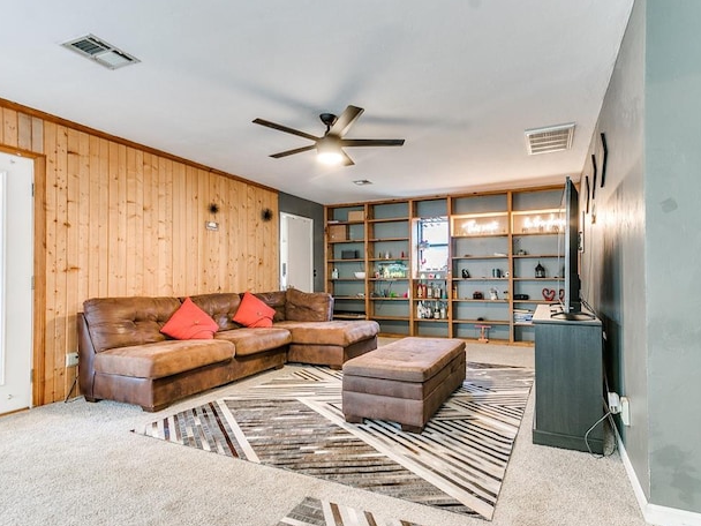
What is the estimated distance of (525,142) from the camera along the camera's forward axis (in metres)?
4.26

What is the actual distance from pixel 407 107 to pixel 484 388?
258 centimetres

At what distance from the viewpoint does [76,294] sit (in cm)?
377

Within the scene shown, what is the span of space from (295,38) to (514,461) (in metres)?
2.72

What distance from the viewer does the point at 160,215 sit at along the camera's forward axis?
15.2 feet

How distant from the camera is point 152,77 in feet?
9.63

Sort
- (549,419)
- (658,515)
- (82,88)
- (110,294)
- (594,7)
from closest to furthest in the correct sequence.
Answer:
(658,515) < (594,7) < (549,419) < (82,88) < (110,294)

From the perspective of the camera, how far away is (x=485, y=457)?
241 centimetres

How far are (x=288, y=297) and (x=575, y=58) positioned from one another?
438 cm

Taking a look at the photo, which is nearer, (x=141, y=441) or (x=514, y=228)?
(x=141, y=441)

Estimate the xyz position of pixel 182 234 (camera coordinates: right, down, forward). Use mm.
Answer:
(-1942, -326, 4895)

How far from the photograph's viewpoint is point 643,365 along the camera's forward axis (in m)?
1.83

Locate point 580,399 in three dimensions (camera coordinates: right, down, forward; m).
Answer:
(1.36, 0.81, 2.45)

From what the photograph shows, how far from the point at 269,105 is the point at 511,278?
455cm

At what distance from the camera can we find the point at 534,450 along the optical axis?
248 cm

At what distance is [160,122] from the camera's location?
378cm

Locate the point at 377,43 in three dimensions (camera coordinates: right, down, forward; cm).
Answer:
(16, -130, 249)

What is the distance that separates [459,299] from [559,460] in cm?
460

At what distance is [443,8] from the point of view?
217 cm

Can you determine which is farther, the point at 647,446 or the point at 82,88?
the point at 82,88

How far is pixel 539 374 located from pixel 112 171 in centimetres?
412

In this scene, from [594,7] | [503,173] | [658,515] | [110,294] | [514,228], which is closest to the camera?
[658,515]
